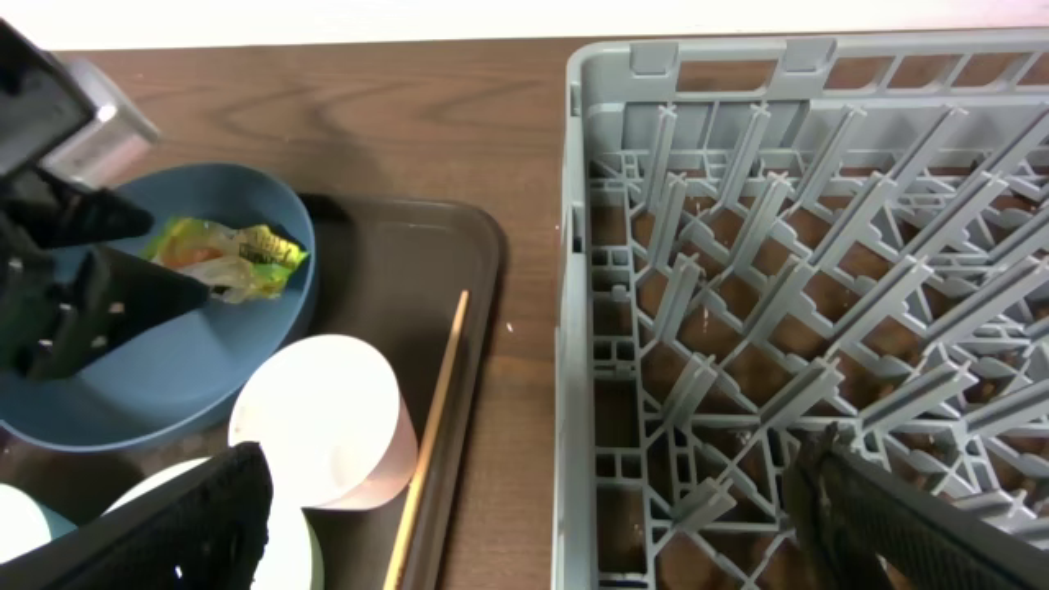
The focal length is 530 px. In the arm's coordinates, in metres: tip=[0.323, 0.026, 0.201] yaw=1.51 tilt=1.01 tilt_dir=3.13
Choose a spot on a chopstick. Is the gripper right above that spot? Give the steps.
Chopstick: at (410, 517)
Where the gripper would land: (549, 571)
Gap right in the image ~ -0.076 m
Gap up in the image ~ 0.031 m
Image right, in the arm's axes = (cos(yaw), sin(yaw)) = (cos(1.51), sin(1.51)) = (0.061, 0.998)
Image up, in the arm's axes = (-sin(yaw), cos(yaw)) = (-0.998, 0.061)
Move = gap right * image right + gap up * image up = -0.076 * (0.061, 0.998) + 0.031 * (-0.998, 0.061) = (-0.036, -0.074) m
Target = tip + move = (0.323, 0.026) + (-0.036, -0.074) = (0.287, -0.048) m
Length of the move = sqrt((-0.036)**2 + (-0.074)**2) = 0.082 m
Lined up (within 0.02 m)? 0.082 >= 0.02, so no
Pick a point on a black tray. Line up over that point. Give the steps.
Black tray: at (405, 251)
Where the gripper would land: (549, 571)
Gap right in the image ~ -0.100 m
Gap up in the image ~ 0.209 m
Image right, in the arm's axes = (cos(yaw), sin(yaw)) = (cos(1.51), sin(1.51)) = (0.061, 0.998)
Image up, in the arm's axes = (-sin(yaw), cos(yaw)) = (-0.998, 0.061)
Move = gap right * image right + gap up * image up = -0.100 * (0.061, 0.998) + 0.209 * (-0.998, 0.061) = (-0.215, -0.087) m
Target = tip + move = (0.323, 0.026) + (-0.215, -0.087) = (0.108, -0.061) m
Length of the move = sqrt((-0.215)**2 + (-0.087)**2) = 0.232 m
Already lined up (within 0.02 m)? 0.232 >= 0.02, so no
